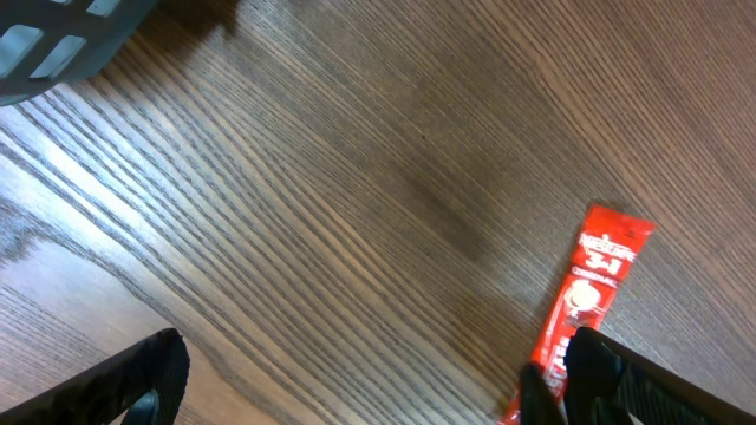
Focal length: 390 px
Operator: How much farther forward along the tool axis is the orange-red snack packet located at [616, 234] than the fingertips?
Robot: 4.7 inches.
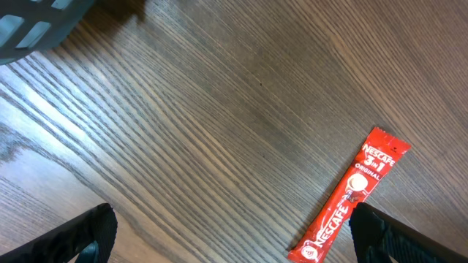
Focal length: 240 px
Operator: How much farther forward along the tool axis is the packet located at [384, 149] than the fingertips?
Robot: 4.6 inches.
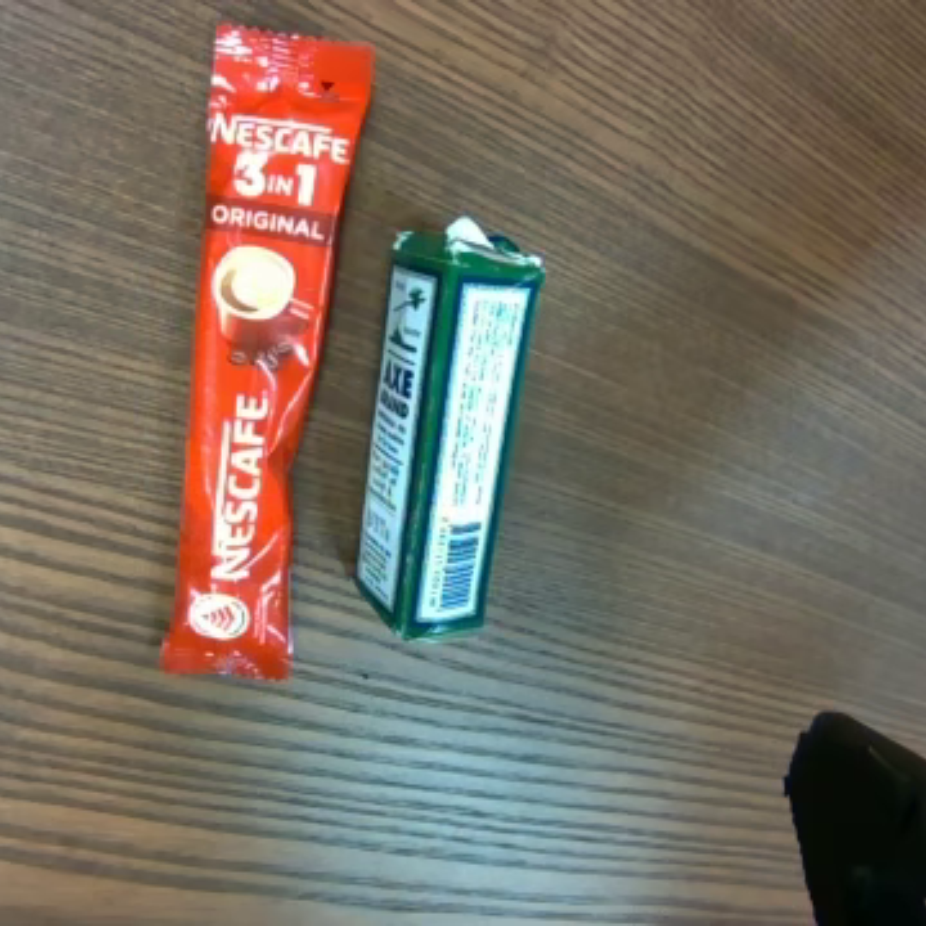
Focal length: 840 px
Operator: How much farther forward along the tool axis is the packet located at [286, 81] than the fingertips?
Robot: 5.0 inches.
